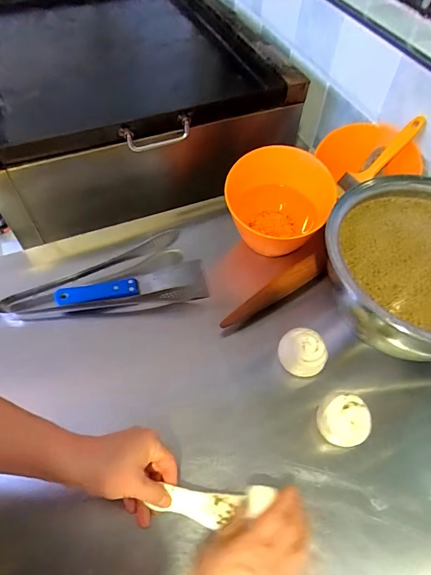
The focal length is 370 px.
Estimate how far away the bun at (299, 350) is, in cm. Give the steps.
Endpoints: (277, 352), (328, 352)
Real size ≈ 6.7 cm
Size in the image = 328 − 277 = 51 px
Distance from the camera = focal length × real size ÷ size in the image = 370 × 6.7 ÷ 51 = 48.6 cm
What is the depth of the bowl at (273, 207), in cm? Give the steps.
Endpoints: (223, 195), (337, 195)
Real size ≈ 18.0 cm
Size in the image = 337 − 223 = 114 px
Distance from the camera = focal length × real size ÷ size in the image = 370 × 18.0 ÷ 114 = 58.4 cm
